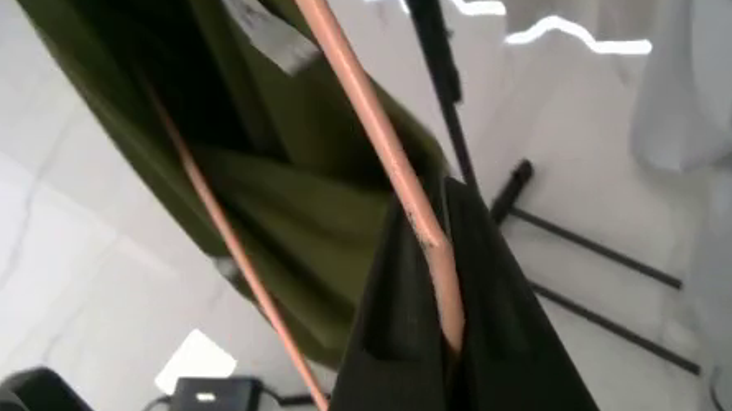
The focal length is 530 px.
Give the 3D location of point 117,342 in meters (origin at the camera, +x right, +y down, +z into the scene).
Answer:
(-0.645, 0.356, 1.386)

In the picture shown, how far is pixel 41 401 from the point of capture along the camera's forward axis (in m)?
0.482

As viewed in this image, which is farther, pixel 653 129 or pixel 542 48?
pixel 542 48

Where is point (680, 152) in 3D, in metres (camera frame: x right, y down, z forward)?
(0.447, -0.076, 0.736)

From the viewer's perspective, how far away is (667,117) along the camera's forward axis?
0.729 m

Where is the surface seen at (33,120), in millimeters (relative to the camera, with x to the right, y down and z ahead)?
(-1241, -316, 2005)

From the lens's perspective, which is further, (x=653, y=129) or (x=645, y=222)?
(x=645, y=222)

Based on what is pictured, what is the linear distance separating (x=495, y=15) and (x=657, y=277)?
91.2cm

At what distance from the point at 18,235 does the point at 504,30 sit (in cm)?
163.4

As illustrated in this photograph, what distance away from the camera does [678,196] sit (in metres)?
1.155

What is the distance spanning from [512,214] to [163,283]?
36.64 inches

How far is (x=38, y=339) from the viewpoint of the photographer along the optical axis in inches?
57.60

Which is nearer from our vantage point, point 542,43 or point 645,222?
point 645,222

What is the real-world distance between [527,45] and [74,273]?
1457mm

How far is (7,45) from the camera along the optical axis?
2351 millimetres

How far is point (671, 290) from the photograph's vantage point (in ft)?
3.472

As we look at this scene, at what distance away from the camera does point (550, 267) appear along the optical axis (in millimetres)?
1160

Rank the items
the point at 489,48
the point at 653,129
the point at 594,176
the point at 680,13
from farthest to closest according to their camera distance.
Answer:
the point at 489,48 > the point at 594,176 > the point at 653,129 > the point at 680,13

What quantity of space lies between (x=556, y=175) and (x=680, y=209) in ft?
0.912

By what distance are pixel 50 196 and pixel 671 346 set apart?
1821 millimetres

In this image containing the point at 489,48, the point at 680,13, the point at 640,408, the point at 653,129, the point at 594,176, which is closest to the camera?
the point at 680,13

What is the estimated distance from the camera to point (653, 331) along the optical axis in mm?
1032

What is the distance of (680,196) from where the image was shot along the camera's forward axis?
115.4 centimetres
